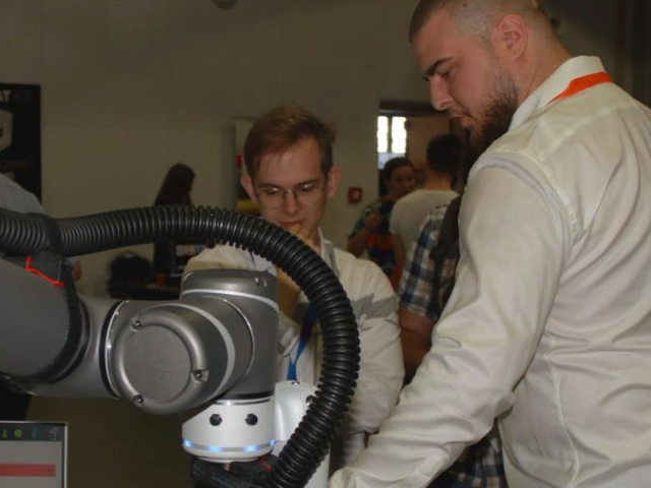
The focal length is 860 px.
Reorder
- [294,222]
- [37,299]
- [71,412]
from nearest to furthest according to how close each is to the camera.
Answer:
1. [37,299]
2. [294,222]
3. [71,412]

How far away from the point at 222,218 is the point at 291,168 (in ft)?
3.52

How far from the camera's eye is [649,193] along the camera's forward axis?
1220mm

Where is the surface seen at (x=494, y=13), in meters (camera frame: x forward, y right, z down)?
(1.47, 0.29, -0.39)

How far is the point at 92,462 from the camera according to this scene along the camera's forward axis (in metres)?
4.13

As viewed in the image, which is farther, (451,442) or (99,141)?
(99,141)

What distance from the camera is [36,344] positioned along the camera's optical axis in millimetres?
479

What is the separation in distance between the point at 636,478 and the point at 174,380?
850mm

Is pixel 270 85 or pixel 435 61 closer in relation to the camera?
pixel 435 61

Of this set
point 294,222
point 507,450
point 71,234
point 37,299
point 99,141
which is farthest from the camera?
point 99,141

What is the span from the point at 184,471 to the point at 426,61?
2.92 metres

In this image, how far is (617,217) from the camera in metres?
1.18

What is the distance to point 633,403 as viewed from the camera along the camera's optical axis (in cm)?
118

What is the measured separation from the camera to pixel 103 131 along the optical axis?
6619mm

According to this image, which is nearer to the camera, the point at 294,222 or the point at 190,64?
the point at 294,222

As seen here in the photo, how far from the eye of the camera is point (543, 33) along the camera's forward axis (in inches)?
58.3

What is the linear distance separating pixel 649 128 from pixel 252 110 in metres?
5.89

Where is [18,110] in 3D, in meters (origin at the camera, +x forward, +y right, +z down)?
(6.33, -2.25, -0.98)

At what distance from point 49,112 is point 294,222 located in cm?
521

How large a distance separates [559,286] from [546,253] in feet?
0.31

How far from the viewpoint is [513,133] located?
1.22 meters

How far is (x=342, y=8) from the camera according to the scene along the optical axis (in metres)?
7.26

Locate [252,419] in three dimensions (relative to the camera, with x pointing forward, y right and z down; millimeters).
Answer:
(655, -55, 133)
